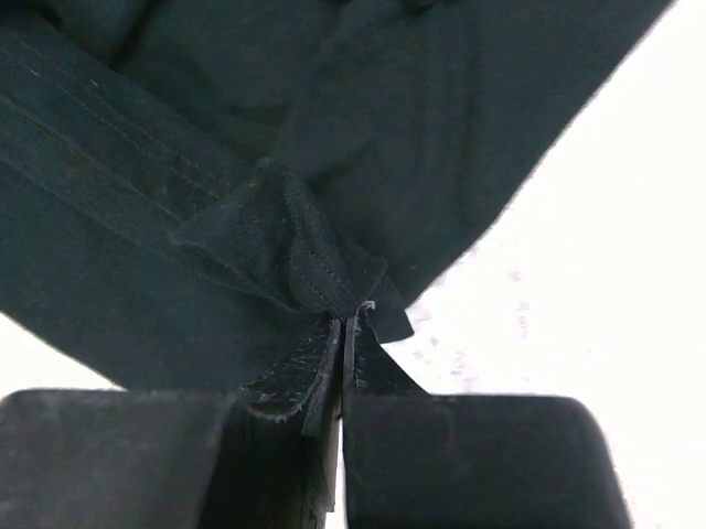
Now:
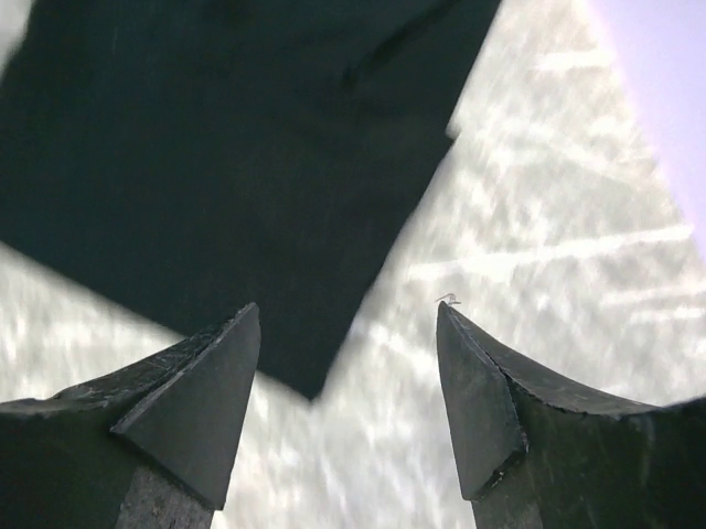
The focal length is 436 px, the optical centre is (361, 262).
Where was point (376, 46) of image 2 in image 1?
out of view
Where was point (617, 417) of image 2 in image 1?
on the gripper
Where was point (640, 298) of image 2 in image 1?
out of view
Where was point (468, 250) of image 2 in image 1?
[545, 277]
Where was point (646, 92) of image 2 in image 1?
out of view
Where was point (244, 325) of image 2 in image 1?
on the gripper
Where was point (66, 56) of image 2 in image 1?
out of view
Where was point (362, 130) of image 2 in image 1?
[465, 68]
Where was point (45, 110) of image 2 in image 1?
out of view
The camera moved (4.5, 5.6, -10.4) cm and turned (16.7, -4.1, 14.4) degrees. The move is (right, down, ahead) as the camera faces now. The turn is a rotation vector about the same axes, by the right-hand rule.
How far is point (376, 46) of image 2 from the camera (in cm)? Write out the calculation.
In image 1: out of view, so can't triangulate
Depth ≈ 31.9 cm
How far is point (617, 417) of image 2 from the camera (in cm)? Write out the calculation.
In image 1: it moves with the camera, so can't triangulate
Depth ≈ 4.3 cm
